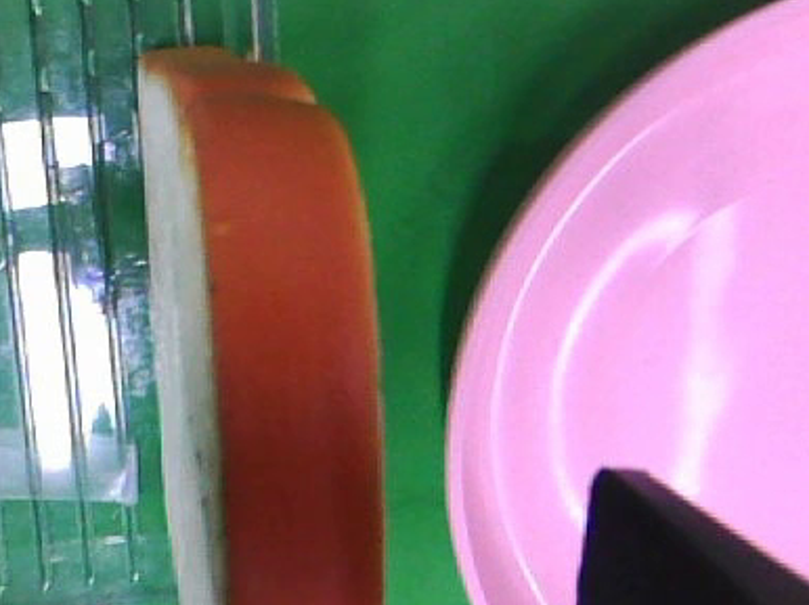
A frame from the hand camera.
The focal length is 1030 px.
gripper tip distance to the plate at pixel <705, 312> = 16.6 cm
